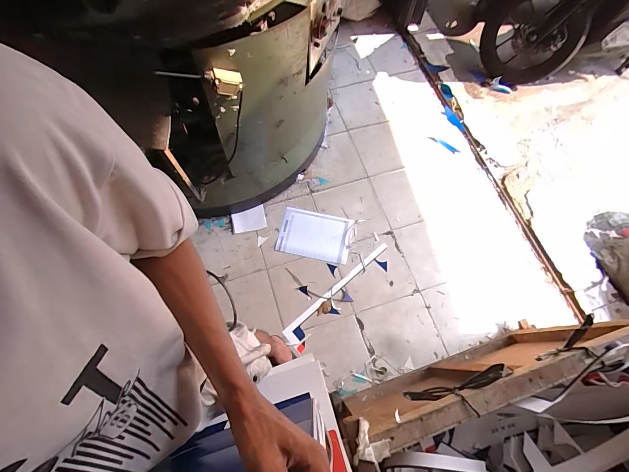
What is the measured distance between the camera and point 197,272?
33.6cm

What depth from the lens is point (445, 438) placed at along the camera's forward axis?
79.2cm

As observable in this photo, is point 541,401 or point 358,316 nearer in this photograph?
point 541,401

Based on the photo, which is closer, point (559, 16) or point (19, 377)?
point (19, 377)

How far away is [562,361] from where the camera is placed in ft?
2.257

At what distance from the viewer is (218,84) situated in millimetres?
780

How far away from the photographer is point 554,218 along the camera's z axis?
4.938 feet

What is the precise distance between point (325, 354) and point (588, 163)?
5.721 ft

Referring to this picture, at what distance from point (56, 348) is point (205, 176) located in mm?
1114

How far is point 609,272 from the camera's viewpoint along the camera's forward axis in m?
1.403

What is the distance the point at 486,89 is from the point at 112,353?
213.0cm

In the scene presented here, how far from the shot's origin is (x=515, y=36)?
1.685 meters

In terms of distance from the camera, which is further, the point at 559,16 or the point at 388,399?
the point at 559,16

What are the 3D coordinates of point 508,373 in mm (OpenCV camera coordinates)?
(432, 306, 695)

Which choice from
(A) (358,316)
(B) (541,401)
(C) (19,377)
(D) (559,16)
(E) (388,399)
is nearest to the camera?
(C) (19,377)

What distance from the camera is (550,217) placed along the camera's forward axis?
4.940 ft

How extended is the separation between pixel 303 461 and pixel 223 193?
3.765ft

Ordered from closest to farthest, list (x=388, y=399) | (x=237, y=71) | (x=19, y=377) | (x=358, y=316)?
(x=19, y=377)
(x=237, y=71)
(x=388, y=399)
(x=358, y=316)

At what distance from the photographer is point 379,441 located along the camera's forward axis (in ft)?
2.056

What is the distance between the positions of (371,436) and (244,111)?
877 millimetres

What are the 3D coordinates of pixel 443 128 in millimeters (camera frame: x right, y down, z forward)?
(691, -573, 1669)

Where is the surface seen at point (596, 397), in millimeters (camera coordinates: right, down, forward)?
(665, 381, 735)

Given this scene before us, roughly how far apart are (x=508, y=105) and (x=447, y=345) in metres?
1.383
